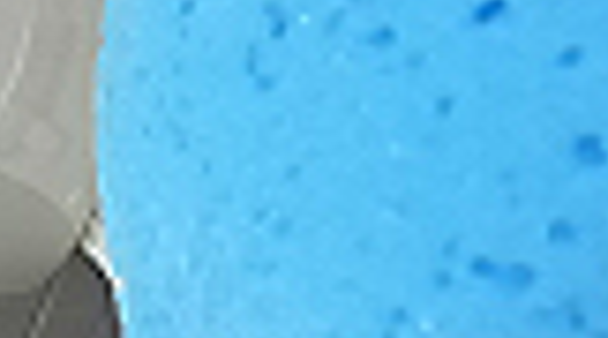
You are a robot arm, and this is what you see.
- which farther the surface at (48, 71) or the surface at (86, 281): The surface at (86, 281)
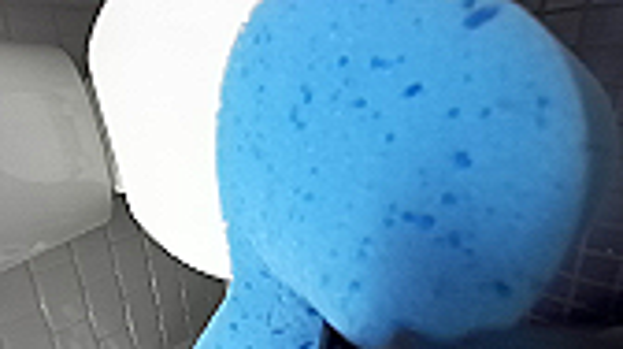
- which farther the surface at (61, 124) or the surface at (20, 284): The surface at (20, 284)
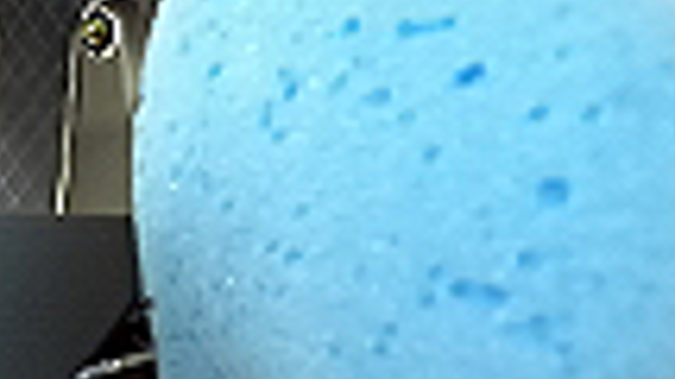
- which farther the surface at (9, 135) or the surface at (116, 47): The surface at (9, 135)
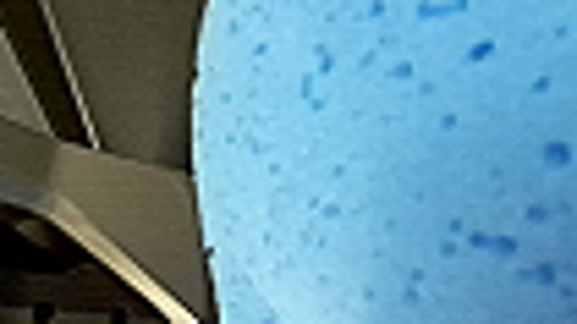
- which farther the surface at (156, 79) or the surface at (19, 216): The surface at (156, 79)
